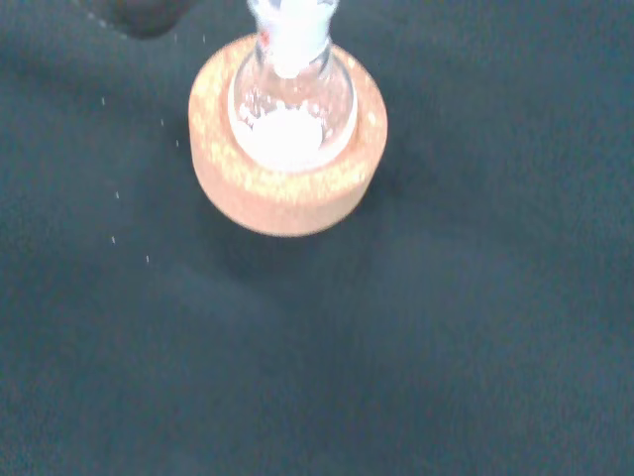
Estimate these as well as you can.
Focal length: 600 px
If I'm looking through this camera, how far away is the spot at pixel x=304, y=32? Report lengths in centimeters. Roughly 19.0 cm.
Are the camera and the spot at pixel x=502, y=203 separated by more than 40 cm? No
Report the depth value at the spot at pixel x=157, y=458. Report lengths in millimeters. About 209 mm from the camera.
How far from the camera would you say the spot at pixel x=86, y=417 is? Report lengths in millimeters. 211 mm.
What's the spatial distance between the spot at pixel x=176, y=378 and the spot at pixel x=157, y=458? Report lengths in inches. ~1.1 in
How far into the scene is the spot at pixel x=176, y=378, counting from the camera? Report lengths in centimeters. That's 22.0 cm.
